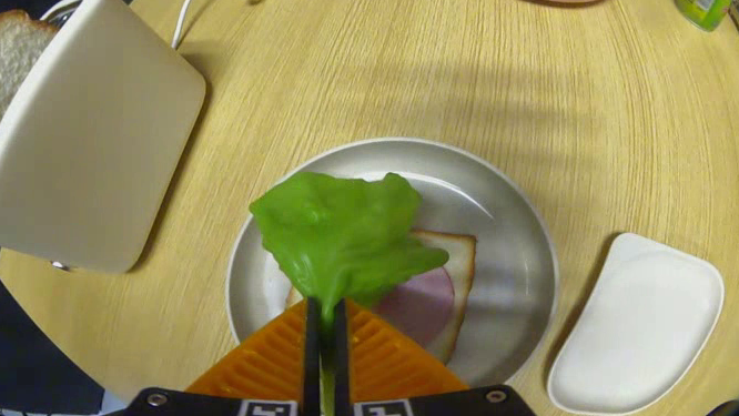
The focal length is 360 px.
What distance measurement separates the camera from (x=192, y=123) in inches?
11.36

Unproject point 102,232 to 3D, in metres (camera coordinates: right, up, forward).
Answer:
(-0.199, -0.029, 0.222)

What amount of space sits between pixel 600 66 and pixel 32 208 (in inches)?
17.60

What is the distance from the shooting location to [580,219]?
22.4 centimetres

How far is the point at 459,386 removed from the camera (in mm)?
90

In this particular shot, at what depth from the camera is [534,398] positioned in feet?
0.64

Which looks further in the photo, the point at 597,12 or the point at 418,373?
the point at 597,12

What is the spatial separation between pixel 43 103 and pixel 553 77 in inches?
14.58

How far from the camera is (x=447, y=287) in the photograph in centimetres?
21.0

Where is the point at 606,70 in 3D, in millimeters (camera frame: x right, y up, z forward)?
(209, 123, 243)

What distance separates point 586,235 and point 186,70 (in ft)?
1.16

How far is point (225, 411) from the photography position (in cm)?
6.8

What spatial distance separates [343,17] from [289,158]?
0.583 ft

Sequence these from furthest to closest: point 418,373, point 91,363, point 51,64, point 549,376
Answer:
point 91,363 → point 549,376 → point 51,64 → point 418,373

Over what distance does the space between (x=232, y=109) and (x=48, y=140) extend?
0.17 metres

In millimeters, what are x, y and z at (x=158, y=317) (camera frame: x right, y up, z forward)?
(-174, -115, 261)

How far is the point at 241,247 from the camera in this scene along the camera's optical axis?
0.23 m

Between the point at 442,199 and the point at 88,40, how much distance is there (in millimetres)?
267

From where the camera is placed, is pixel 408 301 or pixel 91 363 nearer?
pixel 408 301

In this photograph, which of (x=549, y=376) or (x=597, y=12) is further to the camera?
(x=597, y=12)

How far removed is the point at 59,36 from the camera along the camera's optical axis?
0.14m

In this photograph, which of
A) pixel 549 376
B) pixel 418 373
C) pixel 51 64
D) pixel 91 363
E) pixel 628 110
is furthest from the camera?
pixel 91 363

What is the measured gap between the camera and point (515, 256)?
0.21m
